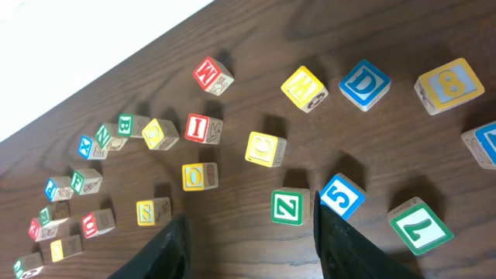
Query: If the photo is cropped starting at the lower edge, would the yellow block near (194,177) be removed before the yellow cube near (448,85)?
Result: yes
Query: Which side of the yellow block near (194,177) is the inner side, facing the yellow cube near (448,85), in the image, right or left?
Result: right
Query: Which side of the yellow cube near (448,85), left or right, should a spoon go if it must sit between the yellow cube near (448,85) and the yellow block near (194,177) in the picture?
Result: left
Query: A graduated filter darkens the photo progressively toward its top edge. Which of the yellow cube near (448,85) or the yellow block near (194,177) gets darkened more?
Result: the yellow cube
